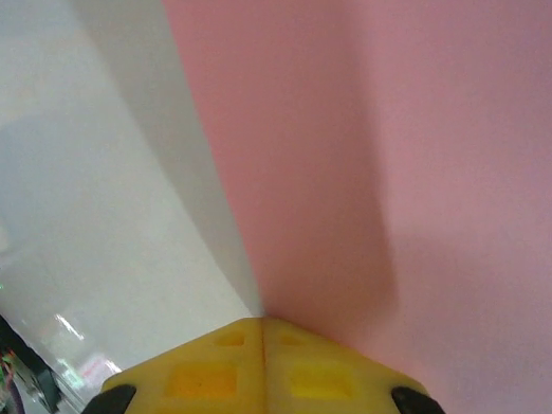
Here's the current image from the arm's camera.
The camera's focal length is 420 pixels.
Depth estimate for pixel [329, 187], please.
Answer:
64 millimetres
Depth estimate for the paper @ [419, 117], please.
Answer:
51 millimetres
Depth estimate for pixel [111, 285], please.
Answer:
141 millimetres
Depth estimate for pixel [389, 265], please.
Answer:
65 millimetres
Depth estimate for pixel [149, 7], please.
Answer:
68 millimetres
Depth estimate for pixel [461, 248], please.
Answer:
56 millimetres
